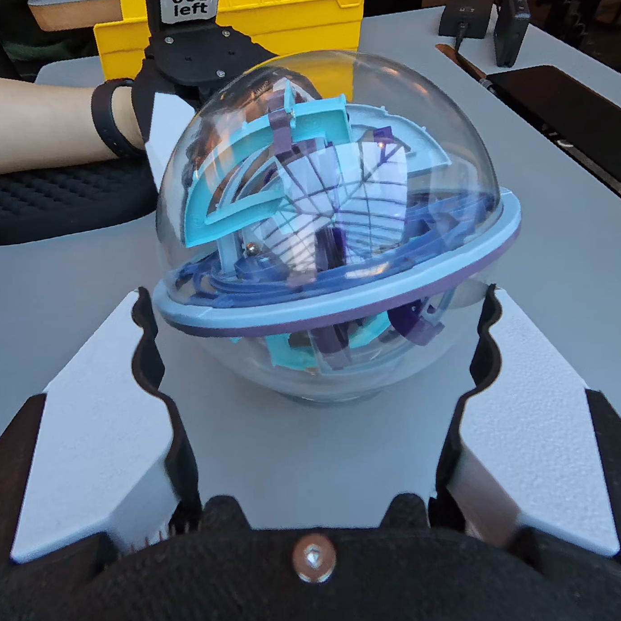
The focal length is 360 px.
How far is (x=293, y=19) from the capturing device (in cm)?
38.3

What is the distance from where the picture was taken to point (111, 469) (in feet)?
0.220

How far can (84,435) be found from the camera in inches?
2.90

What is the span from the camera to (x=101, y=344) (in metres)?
0.098

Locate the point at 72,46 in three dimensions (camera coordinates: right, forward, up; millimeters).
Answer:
(-608, 942, 680)

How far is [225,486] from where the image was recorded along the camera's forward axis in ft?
0.669

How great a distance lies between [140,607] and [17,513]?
0.031 meters

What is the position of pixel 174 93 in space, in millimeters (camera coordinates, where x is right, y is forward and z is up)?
(-87, 235, 140)

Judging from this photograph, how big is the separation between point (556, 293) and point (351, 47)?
35.7 centimetres

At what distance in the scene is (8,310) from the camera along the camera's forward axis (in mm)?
287

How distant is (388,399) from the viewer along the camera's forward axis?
226mm

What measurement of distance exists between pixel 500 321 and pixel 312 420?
0.145 metres

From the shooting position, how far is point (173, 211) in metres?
0.135

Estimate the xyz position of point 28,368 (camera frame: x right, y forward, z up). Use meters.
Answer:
(-0.193, 0.256, -0.040)

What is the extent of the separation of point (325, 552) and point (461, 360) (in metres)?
0.210

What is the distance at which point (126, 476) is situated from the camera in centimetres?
6.6
